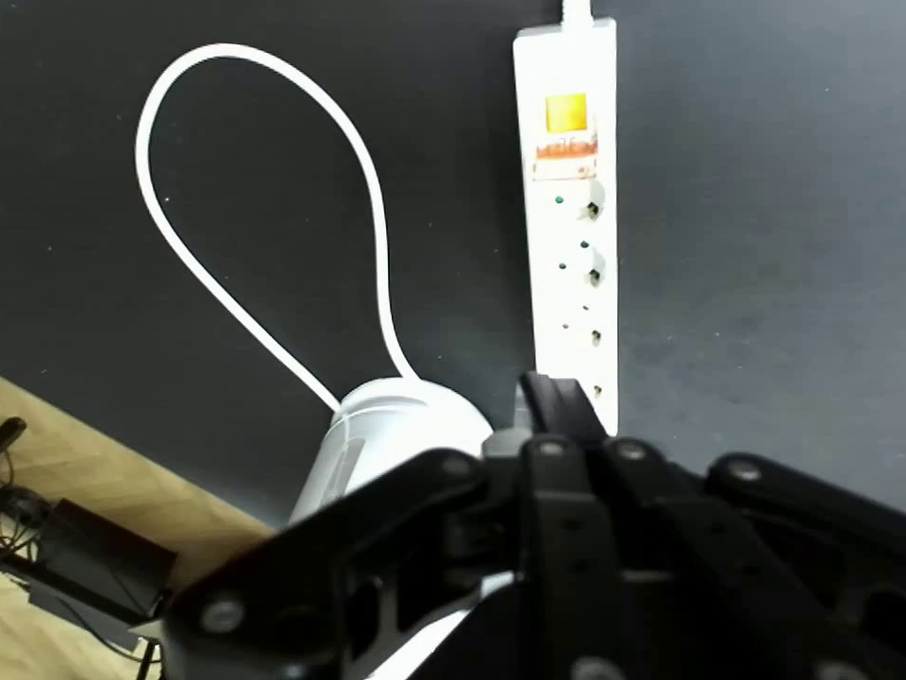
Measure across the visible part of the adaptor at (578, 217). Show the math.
True size ≈ 5.1 cm
Edge pixels: (526, 217), (617, 217)
Size in the image = 617 − 526 = 91 px
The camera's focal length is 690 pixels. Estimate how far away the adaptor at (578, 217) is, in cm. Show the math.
Distance from the camera = focal length × true size / size in the image = 690 × 5.1 / 91 = 38.7 cm
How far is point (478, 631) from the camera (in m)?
0.09
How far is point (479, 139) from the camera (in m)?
0.41
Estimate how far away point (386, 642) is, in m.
0.11
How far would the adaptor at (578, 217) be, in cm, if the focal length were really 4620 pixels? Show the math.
Distance from the camera = focal length × true size / size in the image = 4620 × 5.1 / 91 = 258.9 cm
